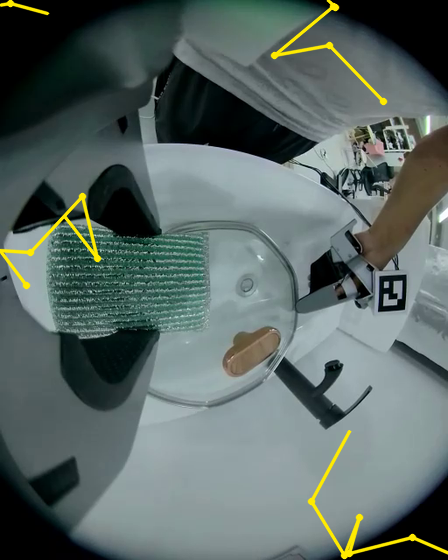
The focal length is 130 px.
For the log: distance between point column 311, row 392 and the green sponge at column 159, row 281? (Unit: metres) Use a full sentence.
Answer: As the crow flies, point column 311, row 392 to the green sponge at column 159, row 281 is 0.286 meters.
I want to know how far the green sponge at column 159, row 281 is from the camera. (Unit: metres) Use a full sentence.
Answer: Along the camera's viewing axis, the green sponge at column 159, row 281 is 0.083 meters out.
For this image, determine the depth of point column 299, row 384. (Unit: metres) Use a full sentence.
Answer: Point column 299, row 384 is at a depth of 0.187 meters.
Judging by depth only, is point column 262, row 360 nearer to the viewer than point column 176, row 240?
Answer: No
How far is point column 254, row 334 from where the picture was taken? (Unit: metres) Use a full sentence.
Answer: The estimated depth of point column 254, row 334 from the camera is 0.135 meters.
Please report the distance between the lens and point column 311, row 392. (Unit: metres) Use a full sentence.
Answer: The range from the camera to point column 311, row 392 is 0.163 meters.
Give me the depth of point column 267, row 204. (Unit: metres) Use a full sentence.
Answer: The depth at point column 267, row 204 is 0.153 meters.
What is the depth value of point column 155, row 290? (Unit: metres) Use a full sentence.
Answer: From the lens, point column 155, row 290 is about 0.082 meters away.
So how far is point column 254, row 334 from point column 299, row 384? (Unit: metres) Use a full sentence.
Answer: The vector from point column 254, row 334 to point column 299, row 384 has a length of 0.177 meters.
